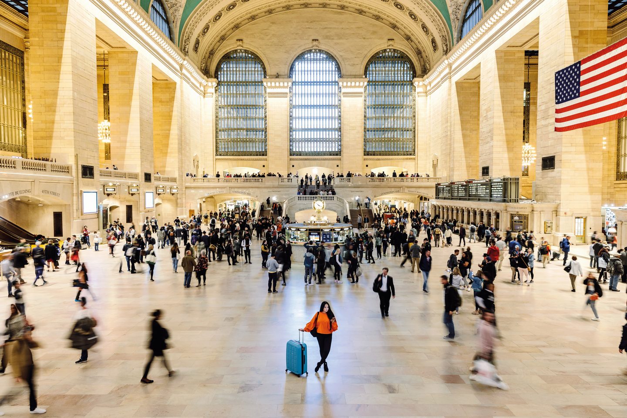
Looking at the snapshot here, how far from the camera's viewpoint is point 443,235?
65.8 ft

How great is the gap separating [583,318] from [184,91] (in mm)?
34291

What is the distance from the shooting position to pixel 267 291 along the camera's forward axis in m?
10.7

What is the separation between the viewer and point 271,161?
42312 millimetres

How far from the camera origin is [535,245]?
17.9m

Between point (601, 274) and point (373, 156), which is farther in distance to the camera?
point (373, 156)

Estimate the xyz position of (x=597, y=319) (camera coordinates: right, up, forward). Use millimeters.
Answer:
(5937, -2319, 8164)

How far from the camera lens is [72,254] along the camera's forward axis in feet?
44.5

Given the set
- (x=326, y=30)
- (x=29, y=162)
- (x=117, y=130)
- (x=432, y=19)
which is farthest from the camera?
(x=326, y=30)

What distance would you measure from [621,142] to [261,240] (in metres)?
24.5

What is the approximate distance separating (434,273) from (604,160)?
21762mm

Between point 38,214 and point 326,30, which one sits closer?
point 38,214

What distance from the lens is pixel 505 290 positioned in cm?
1084

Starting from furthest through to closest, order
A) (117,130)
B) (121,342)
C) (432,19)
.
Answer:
(432,19)
(117,130)
(121,342)

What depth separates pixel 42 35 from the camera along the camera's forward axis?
747 inches

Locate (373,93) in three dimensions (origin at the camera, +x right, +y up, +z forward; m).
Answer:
(6.61, 12.63, 42.78)

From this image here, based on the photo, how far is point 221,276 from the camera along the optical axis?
12.8 meters

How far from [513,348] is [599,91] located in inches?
493

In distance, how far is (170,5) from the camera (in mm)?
31094

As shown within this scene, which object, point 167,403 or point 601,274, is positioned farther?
point 601,274

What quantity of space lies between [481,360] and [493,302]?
177 cm

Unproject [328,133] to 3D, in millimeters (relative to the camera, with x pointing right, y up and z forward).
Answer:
(1713, 8322, 43219)

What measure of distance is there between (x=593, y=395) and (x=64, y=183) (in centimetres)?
2085
